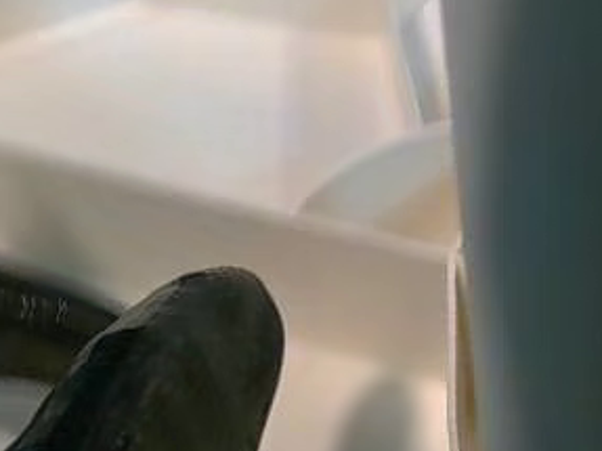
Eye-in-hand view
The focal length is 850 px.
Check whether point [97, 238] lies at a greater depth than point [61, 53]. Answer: No.
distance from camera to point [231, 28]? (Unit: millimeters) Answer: 271
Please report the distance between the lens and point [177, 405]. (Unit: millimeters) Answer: 74
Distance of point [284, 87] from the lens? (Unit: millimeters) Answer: 247
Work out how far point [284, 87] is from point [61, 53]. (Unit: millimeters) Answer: 69
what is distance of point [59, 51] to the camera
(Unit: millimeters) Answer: 265
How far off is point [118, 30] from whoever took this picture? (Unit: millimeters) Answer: 274
